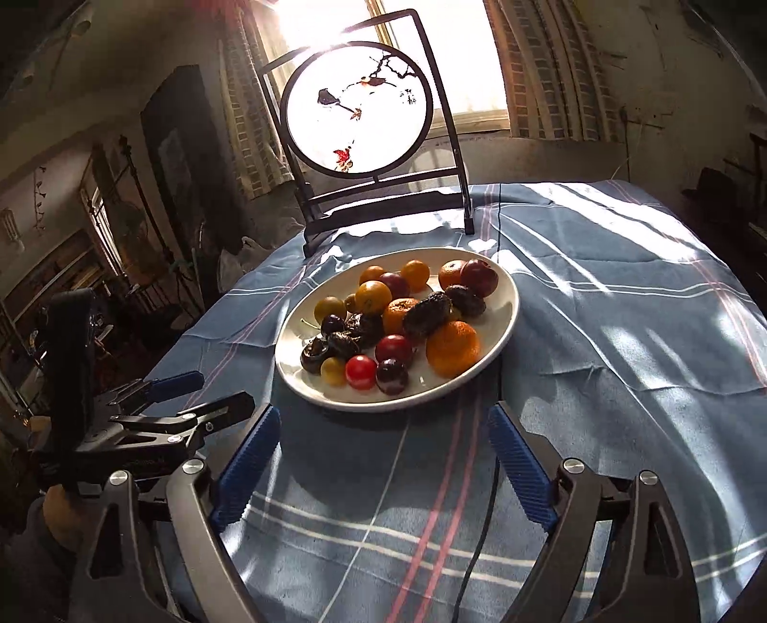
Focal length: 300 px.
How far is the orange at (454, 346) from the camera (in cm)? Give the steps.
Real size ≈ 4.5 cm
Edge pixels: (431, 366), (475, 330)
Apparent size = √((475 − 431)² + (366 − 330)²) = 57 px
Distance from the camera = focal length × real size / apparent size = 300 × 4.5 / 57 = 23.7 cm
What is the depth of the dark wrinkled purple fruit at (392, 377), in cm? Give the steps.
Real size ≈ 2.5 cm
Edge pixels: (376, 377), (408, 377)
Apparent size = 408 − 376 = 32 px
Distance from the camera = focal length × real size / apparent size = 300 × 2.5 / 32 = 23.4 cm
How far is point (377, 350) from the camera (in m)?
0.26
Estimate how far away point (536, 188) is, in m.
0.61
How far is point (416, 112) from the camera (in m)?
0.45
